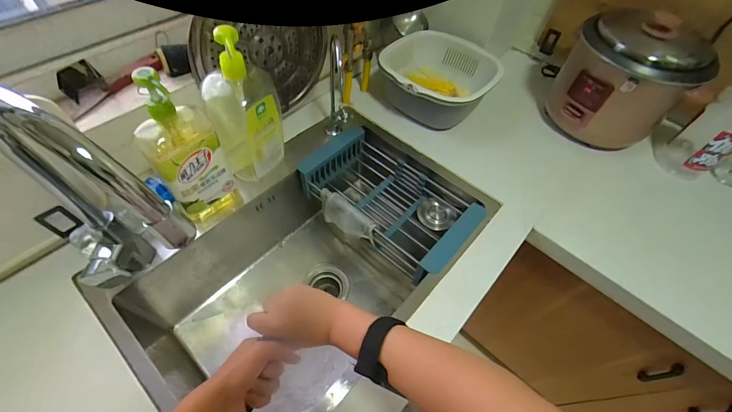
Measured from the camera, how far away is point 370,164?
0.802 metres

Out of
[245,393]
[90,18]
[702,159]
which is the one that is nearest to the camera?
[245,393]

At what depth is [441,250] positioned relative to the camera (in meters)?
0.594

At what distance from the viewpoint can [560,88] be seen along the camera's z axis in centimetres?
72.8

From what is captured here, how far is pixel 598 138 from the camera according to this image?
2.374 feet

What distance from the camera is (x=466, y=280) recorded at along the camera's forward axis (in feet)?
1.855

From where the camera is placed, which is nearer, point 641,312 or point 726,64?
point 641,312

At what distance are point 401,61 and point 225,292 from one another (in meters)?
0.700

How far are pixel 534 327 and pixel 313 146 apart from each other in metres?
0.850

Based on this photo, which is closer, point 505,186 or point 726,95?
point 726,95

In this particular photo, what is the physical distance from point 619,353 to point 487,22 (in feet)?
2.753

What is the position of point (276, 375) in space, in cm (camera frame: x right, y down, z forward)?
(-10.0, 19.0, 36.8)

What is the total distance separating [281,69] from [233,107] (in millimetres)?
141

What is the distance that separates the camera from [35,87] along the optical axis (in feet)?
1.580

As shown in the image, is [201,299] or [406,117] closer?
[201,299]

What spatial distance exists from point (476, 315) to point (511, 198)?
54.5 centimetres

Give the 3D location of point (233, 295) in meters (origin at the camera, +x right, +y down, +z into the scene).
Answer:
(-0.291, 0.197, 0.721)

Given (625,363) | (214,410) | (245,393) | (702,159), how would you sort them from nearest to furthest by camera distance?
(214,410) → (245,393) → (702,159) → (625,363)

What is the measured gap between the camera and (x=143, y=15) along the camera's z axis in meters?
0.609

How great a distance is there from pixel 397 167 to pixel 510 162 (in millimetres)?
307

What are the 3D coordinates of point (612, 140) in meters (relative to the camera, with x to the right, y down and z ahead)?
(0.552, -0.147, 0.737)

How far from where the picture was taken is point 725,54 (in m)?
0.710

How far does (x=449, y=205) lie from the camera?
2.355 feet
